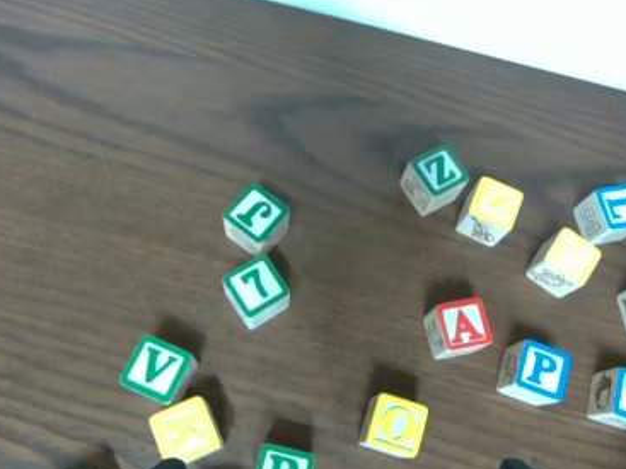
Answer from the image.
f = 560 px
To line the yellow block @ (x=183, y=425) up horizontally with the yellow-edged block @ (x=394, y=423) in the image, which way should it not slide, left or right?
Left.
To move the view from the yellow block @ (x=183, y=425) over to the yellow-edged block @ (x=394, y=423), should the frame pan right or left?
Right.
